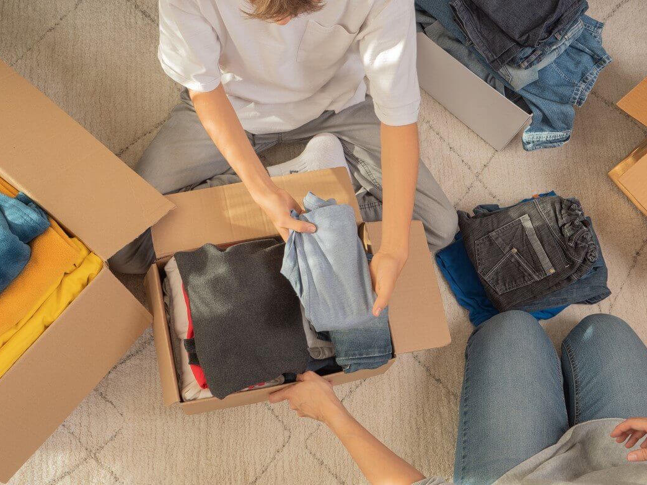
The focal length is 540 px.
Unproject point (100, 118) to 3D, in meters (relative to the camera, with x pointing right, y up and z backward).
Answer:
(-0.53, 0.29, -1.28)

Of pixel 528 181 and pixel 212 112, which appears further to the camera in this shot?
pixel 528 181

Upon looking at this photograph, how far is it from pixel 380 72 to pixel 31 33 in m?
0.96

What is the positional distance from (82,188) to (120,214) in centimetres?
7

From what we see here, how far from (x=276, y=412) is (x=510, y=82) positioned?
35.2 inches

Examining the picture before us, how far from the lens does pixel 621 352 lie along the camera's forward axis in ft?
3.42

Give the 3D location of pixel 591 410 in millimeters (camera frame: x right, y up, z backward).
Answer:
(501, -315, -1001)

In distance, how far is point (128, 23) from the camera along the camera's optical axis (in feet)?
4.39

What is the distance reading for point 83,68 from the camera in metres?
1.30

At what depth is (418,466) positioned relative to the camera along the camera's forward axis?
116cm

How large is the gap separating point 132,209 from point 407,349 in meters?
0.54

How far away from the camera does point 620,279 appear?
1.32m

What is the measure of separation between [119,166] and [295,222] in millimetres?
333

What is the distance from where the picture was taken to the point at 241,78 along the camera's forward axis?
0.96 meters

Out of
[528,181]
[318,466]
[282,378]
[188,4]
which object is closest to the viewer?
[188,4]

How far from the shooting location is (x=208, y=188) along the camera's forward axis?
0.99m

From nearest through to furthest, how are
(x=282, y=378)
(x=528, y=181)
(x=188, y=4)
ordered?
(x=188, y=4) → (x=282, y=378) → (x=528, y=181)

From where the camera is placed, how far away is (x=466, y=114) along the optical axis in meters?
1.34

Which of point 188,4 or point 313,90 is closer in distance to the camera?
point 188,4

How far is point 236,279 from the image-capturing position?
89 centimetres

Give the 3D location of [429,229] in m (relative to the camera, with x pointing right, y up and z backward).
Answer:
(0.23, 0.03, -1.18)

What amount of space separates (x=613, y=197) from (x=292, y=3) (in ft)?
3.62
